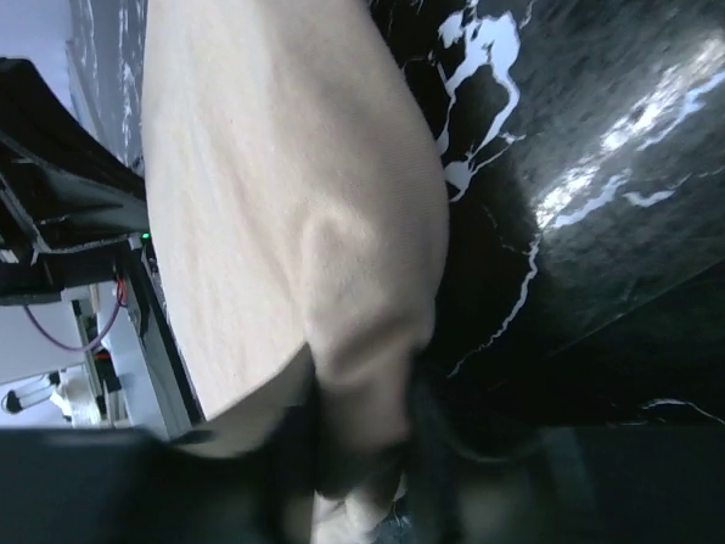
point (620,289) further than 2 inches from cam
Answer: yes
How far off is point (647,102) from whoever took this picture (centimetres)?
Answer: 8.2 centimetres
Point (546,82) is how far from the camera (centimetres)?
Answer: 9.6 centimetres
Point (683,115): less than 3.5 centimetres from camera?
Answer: no
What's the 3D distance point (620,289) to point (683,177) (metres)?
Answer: 0.023 metres
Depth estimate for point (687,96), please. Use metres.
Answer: 0.077 metres
